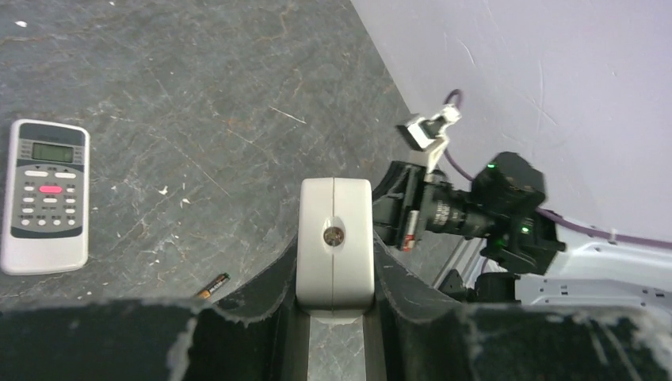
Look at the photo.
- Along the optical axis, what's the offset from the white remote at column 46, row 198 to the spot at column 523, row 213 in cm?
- 10.6 cm
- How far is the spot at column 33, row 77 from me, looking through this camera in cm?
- 32.1 cm
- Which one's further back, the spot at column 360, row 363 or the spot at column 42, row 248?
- The spot at column 360, row 363
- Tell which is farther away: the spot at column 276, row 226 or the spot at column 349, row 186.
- The spot at column 276, row 226
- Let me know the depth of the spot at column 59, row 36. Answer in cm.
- 34.6 cm
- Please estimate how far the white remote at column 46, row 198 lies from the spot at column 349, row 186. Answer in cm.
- 31.0 cm
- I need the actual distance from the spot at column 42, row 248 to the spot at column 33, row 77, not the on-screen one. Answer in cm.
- 16.8 cm
